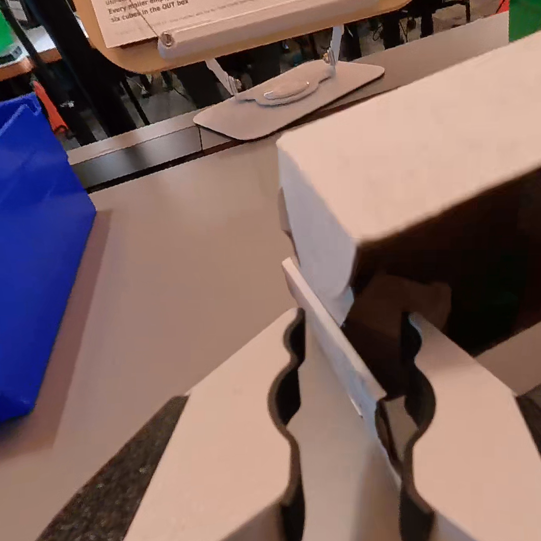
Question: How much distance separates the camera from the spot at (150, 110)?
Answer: Depth: 3615 millimetres.

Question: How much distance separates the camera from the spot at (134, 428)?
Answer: Depth: 235 millimetres.

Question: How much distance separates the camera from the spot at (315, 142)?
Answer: Depth: 115 millimetres.

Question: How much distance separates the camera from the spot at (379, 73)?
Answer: Depth: 571 millimetres.

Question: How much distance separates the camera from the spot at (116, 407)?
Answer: Depth: 253 millimetres.

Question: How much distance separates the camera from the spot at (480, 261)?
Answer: Depth: 208 millimetres.

